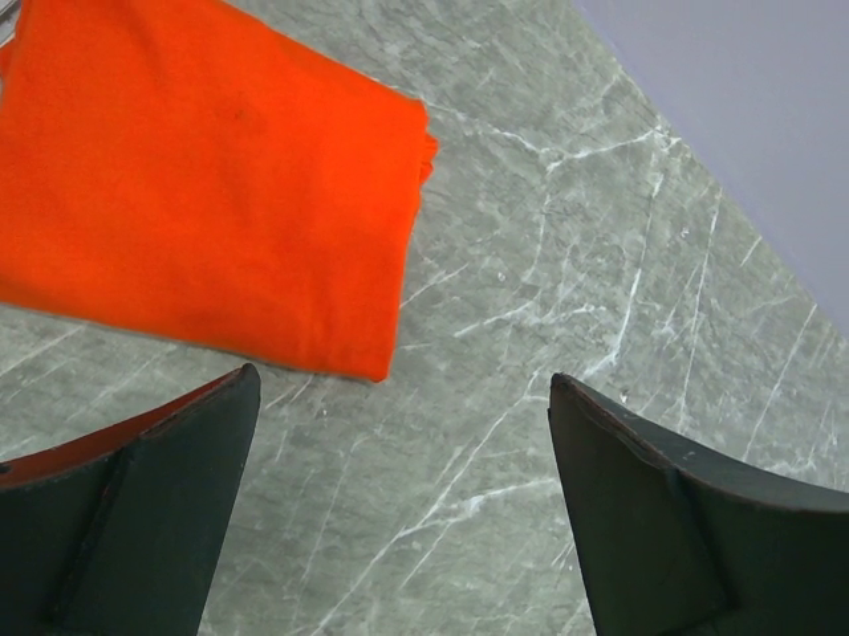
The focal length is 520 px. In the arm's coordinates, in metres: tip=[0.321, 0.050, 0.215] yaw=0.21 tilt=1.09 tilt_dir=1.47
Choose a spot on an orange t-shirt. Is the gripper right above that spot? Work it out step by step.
Orange t-shirt: at (210, 184)
Where the gripper would land: (249, 383)
Gap right in the image ≈ -0.035 m
Gap up in the image ≈ 0.110 m
Image right, in the arm's axes = (cos(yaw), sin(yaw)) = (cos(0.21), sin(0.21)) = (0.978, 0.208)
Image up, in the arm's axes = (-sin(yaw), cos(yaw)) = (-0.208, 0.978)
Move = gap right × image right + gap up × image up = -0.035 × (0.978, 0.208) + 0.110 × (-0.208, 0.978) = (-0.057, 0.100) m
Target = tip + move = (0.321, 0.050) + (-0.057, 0.100) = (0.264, 0.150) m
Length of the move = √((-0.057)² + 0.100²) = 0.115 m
Lined up (within 0.02 m)? 0.115 ≥ 0.02, so no
